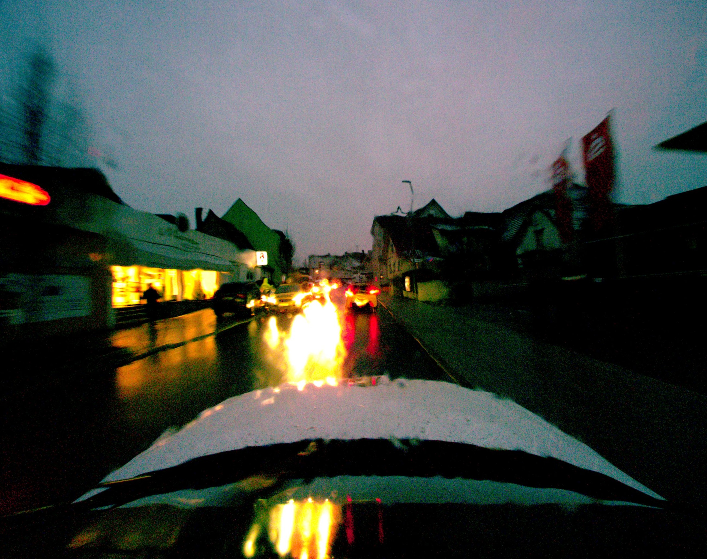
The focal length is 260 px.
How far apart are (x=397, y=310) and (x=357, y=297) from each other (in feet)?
6.71

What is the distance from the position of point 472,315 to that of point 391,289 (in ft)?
64.1

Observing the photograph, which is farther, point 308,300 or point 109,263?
point 308,300

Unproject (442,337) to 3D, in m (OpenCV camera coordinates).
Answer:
(2.13, 1.49, 6.70)

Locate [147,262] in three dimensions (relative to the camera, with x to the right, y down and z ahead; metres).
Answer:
(-8.75, -0.65, 10.98)

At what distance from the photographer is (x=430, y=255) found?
29881mm

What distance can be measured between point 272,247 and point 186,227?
23.6 m

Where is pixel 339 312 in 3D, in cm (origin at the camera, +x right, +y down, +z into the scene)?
(-90, 167, 1285)

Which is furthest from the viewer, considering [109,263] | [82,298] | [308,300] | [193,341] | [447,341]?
[308,300]

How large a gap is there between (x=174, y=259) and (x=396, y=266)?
932 inches

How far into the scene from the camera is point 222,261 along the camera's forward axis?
59.0ft

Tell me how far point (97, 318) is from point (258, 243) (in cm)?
2946

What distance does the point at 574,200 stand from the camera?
1139 cm

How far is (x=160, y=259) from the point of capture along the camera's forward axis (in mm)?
11825

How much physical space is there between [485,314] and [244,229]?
36136 mm

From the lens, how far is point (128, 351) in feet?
20.4

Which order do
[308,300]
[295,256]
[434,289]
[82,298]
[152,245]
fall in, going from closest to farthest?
[82,298] < [152,245] < [308,300] < [434,289] < [295,256]

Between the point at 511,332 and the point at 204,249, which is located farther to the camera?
the point at 204,249

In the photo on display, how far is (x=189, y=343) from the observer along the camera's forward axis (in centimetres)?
746

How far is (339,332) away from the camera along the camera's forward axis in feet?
25.9

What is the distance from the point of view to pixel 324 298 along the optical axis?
2414cm

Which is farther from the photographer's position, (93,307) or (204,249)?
(204,249)

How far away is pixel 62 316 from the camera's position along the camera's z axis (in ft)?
28.8
